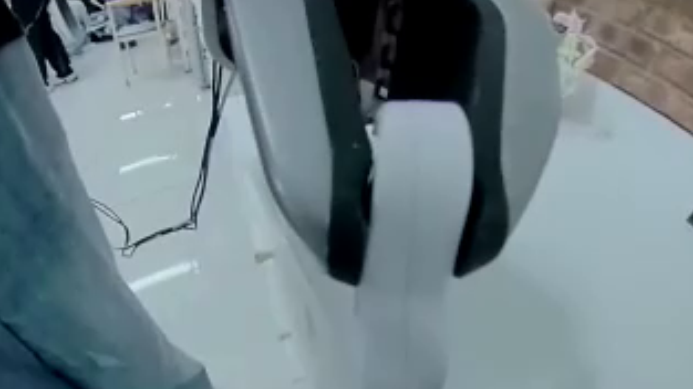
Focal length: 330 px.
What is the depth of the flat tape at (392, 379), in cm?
8.3
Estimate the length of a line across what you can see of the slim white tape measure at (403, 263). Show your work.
True span ≈ 2.3 cm
Opposite edges: (363, 259), (453, 270)
Span in the image = √((453 − 363)² + (270 − 259)²) = 91 px
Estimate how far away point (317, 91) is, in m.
0.082
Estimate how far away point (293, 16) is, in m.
0.091
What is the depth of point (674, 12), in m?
0.409
